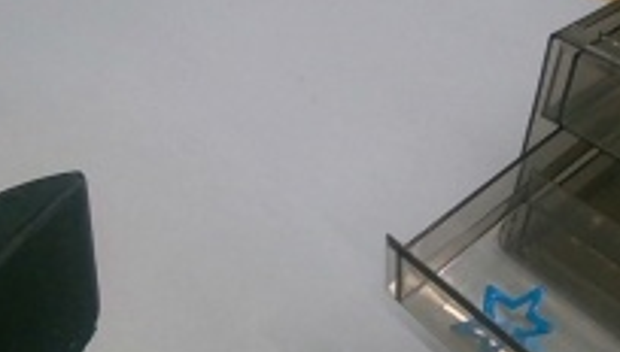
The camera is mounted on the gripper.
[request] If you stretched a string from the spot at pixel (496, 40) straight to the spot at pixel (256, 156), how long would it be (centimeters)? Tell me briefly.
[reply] Around 17.0 cm, point to point.
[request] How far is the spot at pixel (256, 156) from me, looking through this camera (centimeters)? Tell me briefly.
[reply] 32.3 cm.
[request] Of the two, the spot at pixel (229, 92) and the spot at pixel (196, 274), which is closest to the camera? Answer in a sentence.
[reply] The spot at pixel (196, 274) is closer to the camera.
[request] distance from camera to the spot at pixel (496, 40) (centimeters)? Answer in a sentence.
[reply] It's about 39.3 cm away.
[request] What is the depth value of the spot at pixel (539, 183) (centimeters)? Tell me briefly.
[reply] Around 24.1 cm.
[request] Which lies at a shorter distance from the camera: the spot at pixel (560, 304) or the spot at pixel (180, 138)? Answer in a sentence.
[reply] That would be the spot at pixel (560, 304).
